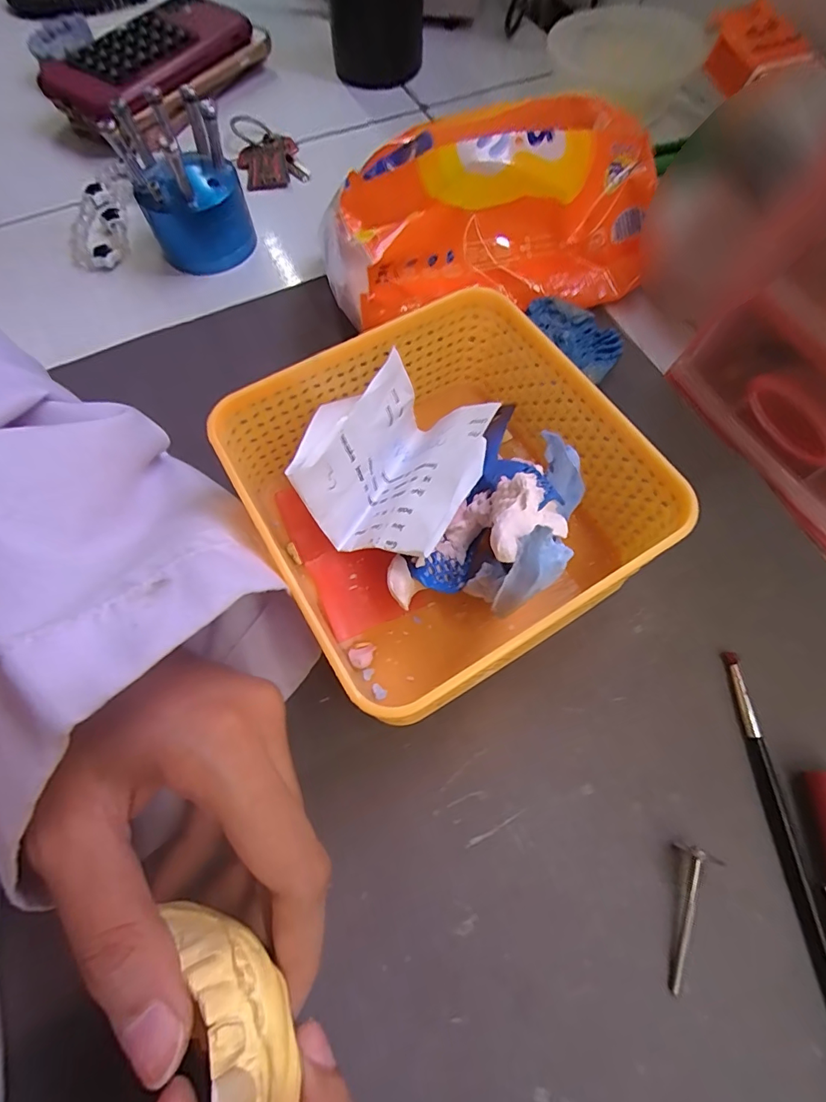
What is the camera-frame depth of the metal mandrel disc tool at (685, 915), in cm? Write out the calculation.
Edges: (681, 842), (677, 997)
Actual size across the view ≈ 5.2 cm
Size in the image = √((681 - 677)² + (997 - 842)²) = 155 px
Focal length ≈ 470 px
Distance from the camera = focal length × actual size / size in the image = 470 × 5.2 / 155 = 15.8 cm
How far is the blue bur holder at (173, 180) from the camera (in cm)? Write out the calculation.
Edges: (149, 90), (237, 266)
Actual size across the view ≈ 11.2 cm
Size in the image = √((237 - 149)² + (266 - 90)²) = 197 px
Distance from the camera = focal length × actual size / size in the image = 470 × 11.2 / 197 = 26.7 cm
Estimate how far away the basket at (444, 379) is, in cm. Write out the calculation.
Edges: (311, 632), (652, 443)
Actual size across the view ≈ 15.6 cm
Size in the image = √((652 - 311)² + (632 - 443)²) = 390 px
Distance from the camera = focal length × actual size / size in the image = 470 × 15.6 / 390 = 18.8 cm
